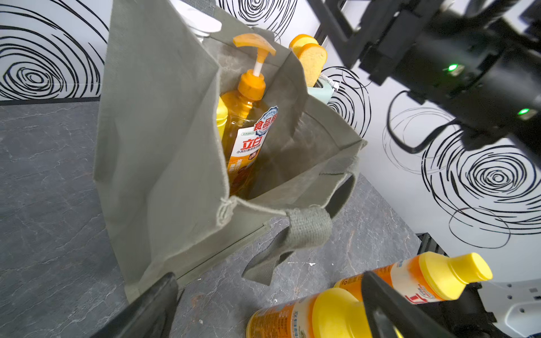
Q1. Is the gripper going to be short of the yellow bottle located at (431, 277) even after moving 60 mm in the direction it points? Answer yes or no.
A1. yes

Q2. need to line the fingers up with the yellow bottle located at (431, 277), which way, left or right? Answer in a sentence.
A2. Relative to the end effector, the yellow bottle located at (431, 277) falls on the right.

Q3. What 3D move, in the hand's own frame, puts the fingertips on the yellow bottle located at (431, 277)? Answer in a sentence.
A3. It's 207 mm right, 134 mm down and 94 mm forward in the gripper's frame.

